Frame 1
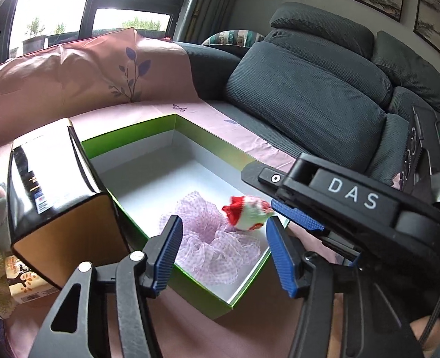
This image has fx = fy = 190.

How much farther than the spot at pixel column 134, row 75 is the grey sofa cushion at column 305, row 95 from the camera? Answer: around 0.116 metres
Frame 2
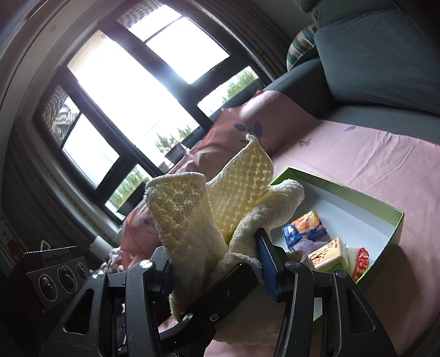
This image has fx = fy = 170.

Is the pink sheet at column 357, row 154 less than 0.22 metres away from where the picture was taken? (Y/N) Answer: N
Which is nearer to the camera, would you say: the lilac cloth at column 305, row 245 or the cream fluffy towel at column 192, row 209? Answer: the cream fluffy towel
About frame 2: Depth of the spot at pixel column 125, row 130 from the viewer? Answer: around 1.177 metres
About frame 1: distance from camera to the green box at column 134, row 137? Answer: around 0.279 metres
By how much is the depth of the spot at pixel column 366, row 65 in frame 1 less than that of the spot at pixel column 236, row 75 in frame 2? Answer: 0.647 metres
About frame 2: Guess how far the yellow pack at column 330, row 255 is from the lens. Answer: around 0.146 metres
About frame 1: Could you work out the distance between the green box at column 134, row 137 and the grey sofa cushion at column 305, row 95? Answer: around 0.587 metres
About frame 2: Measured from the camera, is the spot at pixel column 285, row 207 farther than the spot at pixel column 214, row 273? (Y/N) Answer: Y
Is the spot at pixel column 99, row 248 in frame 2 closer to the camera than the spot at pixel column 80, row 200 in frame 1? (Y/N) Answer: N
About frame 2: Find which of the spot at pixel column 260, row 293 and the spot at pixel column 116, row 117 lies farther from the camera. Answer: the spot at pixel column 116, row 117
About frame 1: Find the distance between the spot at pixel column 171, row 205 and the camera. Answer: around 0.254 metres
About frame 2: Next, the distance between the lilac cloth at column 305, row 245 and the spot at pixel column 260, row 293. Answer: around 0.174 metres
